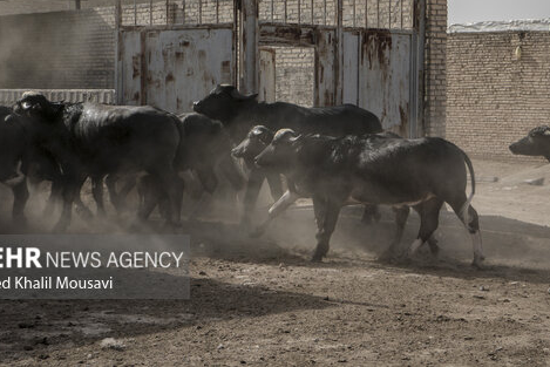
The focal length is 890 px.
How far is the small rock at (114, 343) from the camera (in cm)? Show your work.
Edges: (99, 342), (126, 345)
True span: about 17.2 cm
Span in the image = sqrt((126 - 99)^2 + (345 - 342)^2) = 27 px
Distance from the camera = focal length * true span / span in the image = 890 * 17.2 / 27 = 567.0 cm
